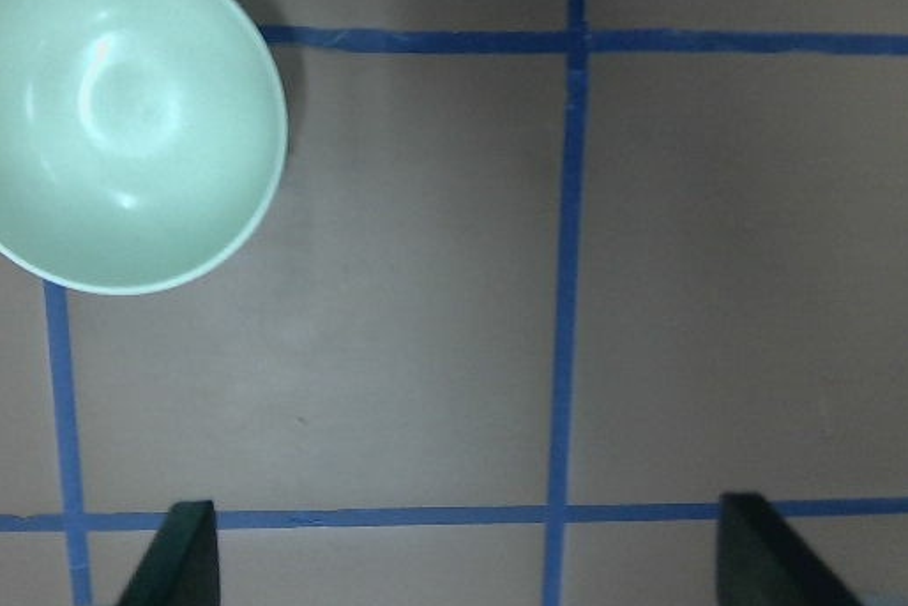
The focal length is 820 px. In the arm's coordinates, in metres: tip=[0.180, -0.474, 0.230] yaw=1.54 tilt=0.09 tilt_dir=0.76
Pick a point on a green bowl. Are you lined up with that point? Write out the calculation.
Green bowl: at (108, 119)
Going straight down, the gripper lands at: (397, 257)
Offset right in the image ≈ -0.125 m
Offset up in the image ≈ 0.069 m
Image right, in the arm's axes = (cos(yaw), sin(yaw)) = (cos(1.54), sin(1.54)) = (0.031, 1.000)
Image up, in the arm's axes = (-sin(yaw), cos(yaw)) = (-1.000, 0.031)
Move = offset right * image right + offset up * image up = -0.125 * (0.031, 1.000) + 0.069 * (-1.000, 0.031) = (-0.073, -0.123) m
New position = tip + move = (0.180, -0.474) + (-0.073, -0.123) = (0.107, -0.597) m
Distance to move = sqrt((-0.073)^2 + (-0.123)^2) = 0.143 m
Lined up (within 0.02 m)? 0.143 >= 0.02, so no
